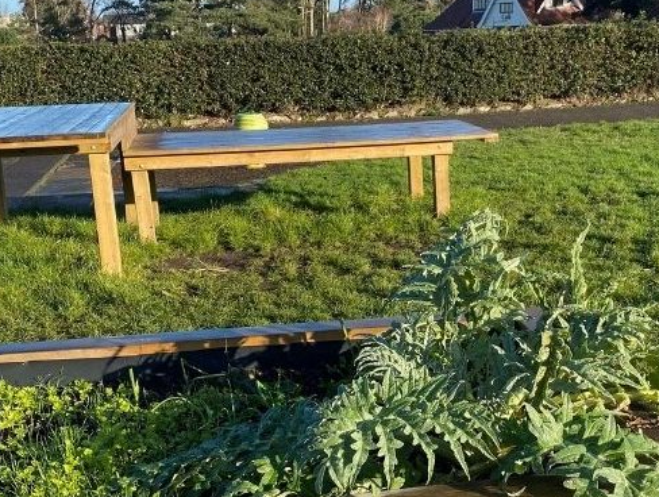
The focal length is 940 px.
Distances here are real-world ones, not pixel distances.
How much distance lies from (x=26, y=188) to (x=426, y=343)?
8.88 metres

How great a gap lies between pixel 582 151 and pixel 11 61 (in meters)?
10.5

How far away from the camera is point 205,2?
3781 cm

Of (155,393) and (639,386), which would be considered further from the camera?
(155,393)

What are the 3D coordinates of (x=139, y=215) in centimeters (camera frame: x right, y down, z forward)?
(-128, -22, 663)

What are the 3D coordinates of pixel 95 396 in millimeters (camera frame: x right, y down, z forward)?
(-666, 426, 2771)

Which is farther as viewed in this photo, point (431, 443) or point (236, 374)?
point (236, 374)

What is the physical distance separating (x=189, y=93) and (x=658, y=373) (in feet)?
48.9

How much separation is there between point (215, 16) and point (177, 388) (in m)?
35.7

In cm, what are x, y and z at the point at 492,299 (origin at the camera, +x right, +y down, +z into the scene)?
(38, 12, 217)

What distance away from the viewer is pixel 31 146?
552 cm

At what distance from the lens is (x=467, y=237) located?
2.31 metres

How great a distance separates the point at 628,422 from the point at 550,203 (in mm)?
5335

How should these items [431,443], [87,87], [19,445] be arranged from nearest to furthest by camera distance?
[431,443]
[19,445]
[87,87]

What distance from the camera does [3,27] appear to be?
121ft

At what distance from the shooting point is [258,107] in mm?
16515

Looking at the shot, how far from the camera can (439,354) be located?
84.3 inches

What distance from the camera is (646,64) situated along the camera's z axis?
16745 millimetres

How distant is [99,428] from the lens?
2561mm

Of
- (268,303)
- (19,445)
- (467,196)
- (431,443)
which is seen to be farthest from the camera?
(467,196)

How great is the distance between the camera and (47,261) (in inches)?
244

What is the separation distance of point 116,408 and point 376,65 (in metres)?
14.3

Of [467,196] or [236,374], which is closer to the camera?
[236,374]
